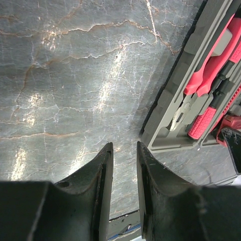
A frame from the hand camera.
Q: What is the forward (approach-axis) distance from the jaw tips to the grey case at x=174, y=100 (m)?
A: 0.07 m.
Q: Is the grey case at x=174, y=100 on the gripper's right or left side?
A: Right.
